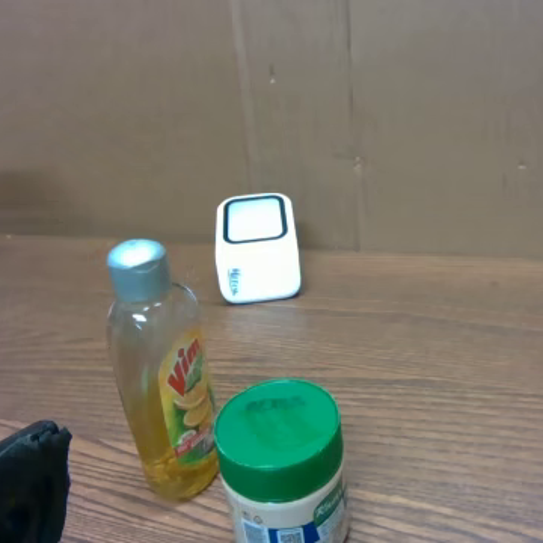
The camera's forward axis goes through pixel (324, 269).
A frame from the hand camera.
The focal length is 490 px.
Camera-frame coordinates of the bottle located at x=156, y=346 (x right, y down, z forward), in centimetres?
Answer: -9.3, 4.3, 27.1
